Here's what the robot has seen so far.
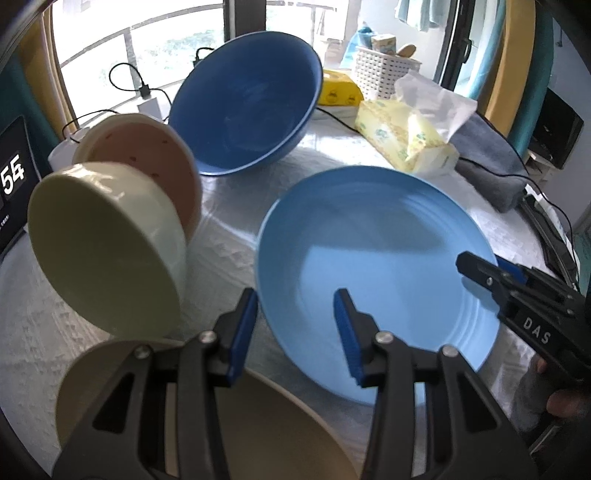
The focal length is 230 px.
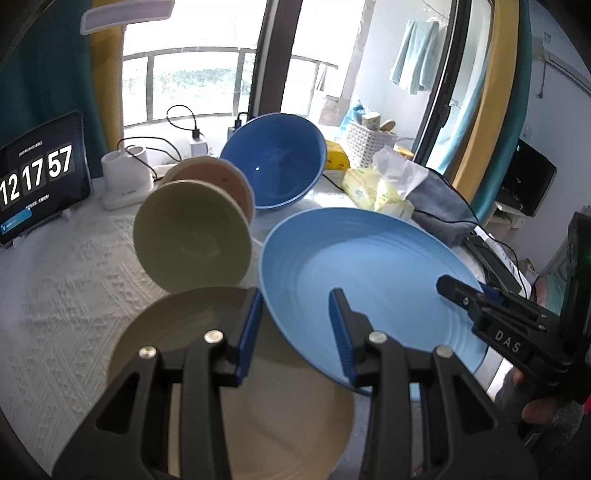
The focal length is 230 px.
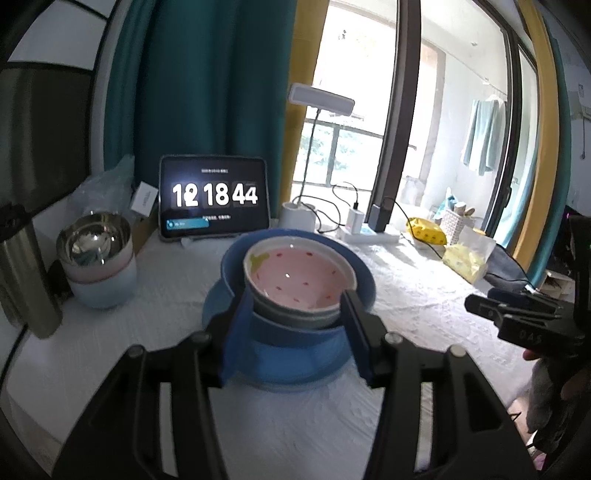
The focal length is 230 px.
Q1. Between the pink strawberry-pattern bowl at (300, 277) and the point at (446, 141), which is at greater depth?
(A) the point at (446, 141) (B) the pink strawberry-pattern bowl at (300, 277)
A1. A

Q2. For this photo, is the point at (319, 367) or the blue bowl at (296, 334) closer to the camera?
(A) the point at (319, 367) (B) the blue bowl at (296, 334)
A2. B

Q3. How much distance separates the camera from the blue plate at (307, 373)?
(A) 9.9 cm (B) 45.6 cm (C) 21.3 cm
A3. C

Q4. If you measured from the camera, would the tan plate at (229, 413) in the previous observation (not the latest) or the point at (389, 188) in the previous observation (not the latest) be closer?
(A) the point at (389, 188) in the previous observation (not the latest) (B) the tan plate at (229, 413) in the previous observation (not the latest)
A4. B

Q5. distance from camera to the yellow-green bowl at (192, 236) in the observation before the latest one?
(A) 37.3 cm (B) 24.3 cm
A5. B

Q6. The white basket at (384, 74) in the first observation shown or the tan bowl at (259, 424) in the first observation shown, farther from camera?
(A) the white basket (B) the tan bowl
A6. A

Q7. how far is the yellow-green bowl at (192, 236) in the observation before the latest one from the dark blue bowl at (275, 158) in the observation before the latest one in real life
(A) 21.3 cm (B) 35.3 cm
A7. A

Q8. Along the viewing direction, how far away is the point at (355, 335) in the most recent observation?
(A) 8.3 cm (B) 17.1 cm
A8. A

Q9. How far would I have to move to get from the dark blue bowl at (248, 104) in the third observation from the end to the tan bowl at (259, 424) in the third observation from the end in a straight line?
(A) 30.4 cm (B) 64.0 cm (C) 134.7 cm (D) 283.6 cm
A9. A

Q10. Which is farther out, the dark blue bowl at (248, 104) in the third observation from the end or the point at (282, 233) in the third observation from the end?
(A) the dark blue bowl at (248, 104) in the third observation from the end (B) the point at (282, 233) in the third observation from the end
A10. A

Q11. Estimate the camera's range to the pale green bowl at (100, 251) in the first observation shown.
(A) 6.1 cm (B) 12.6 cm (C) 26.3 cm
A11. B

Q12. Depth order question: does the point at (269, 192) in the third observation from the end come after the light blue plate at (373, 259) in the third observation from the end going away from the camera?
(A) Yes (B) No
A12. A

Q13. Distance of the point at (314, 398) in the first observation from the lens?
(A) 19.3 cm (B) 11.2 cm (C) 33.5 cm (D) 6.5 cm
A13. B

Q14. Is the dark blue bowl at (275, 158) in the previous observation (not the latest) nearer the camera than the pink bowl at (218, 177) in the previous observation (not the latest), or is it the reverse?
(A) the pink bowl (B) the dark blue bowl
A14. A

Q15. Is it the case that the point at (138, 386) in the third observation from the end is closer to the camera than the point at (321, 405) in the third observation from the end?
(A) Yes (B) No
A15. A

